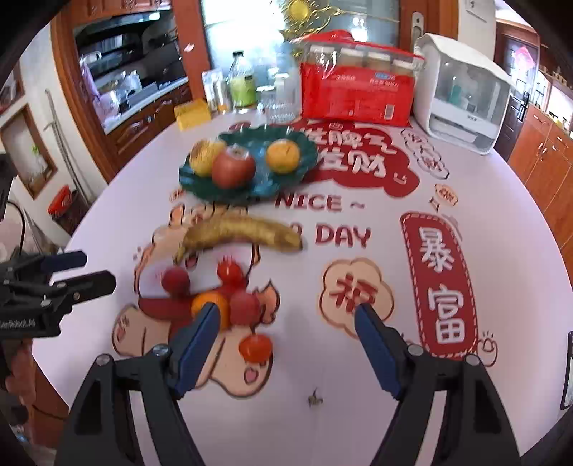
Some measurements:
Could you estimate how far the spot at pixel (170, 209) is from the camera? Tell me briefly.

Depth: 318 mm.

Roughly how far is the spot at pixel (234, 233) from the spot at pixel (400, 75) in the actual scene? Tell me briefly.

Somewhere around 511 mm.

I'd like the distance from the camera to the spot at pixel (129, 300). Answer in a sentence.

Its depth is about 225 mm.

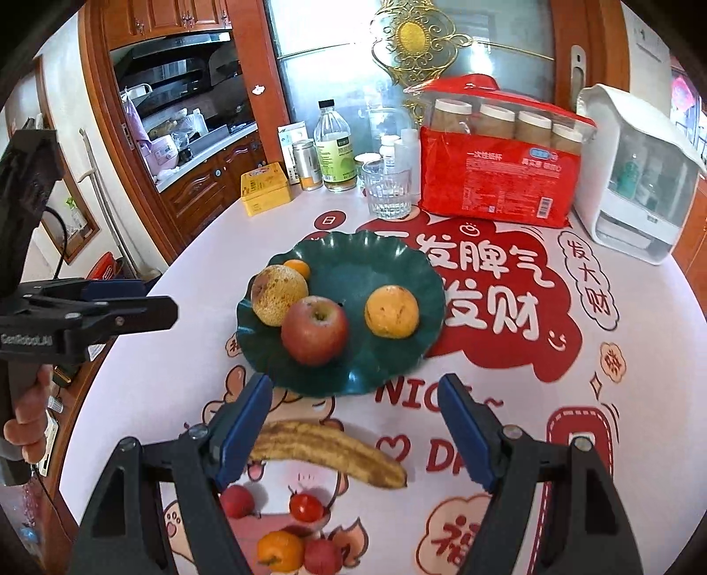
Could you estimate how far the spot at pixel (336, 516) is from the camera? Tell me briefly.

Depth: 175 mm.

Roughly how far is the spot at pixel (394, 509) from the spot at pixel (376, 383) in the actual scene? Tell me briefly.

Somewhere around 115 mm.

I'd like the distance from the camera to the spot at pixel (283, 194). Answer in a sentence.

Its depth is about 519 mm.

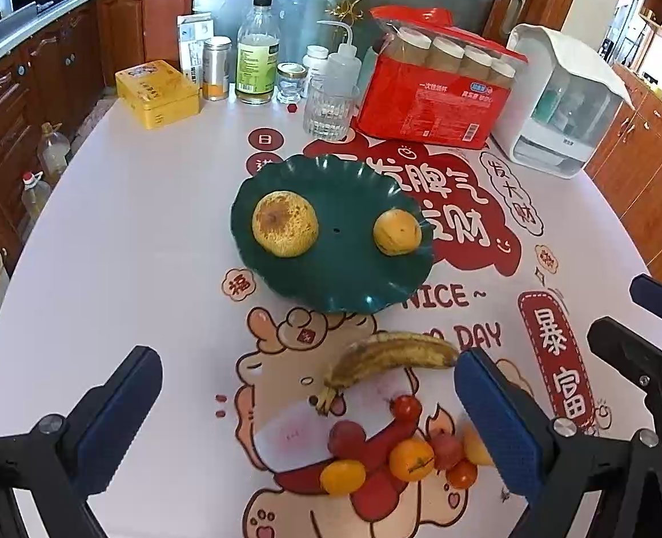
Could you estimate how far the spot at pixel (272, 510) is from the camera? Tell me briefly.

Depth: 238 mm.

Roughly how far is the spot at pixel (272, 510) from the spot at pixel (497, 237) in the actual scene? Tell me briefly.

Somewhere around 466 mm.

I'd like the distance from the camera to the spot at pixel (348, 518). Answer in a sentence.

Its depth is about 246 mm.

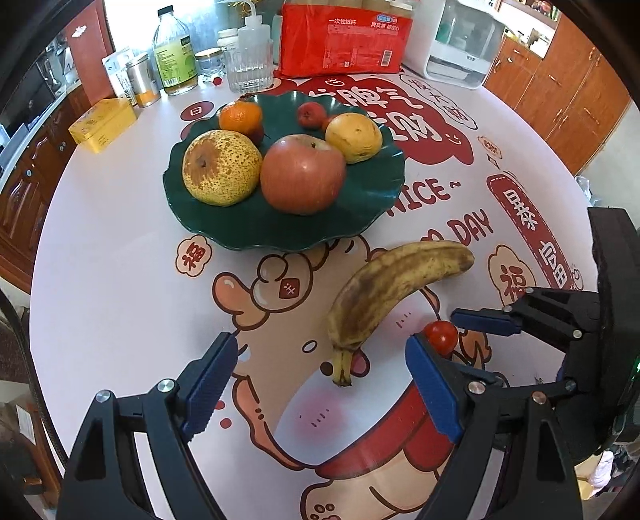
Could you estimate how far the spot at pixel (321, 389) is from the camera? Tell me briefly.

Depth: 157 mm.

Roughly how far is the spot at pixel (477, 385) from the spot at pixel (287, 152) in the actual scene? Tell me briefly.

Somewhere around 176 mm.

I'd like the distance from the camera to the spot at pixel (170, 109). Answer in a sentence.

Its depth is about 295 mm.

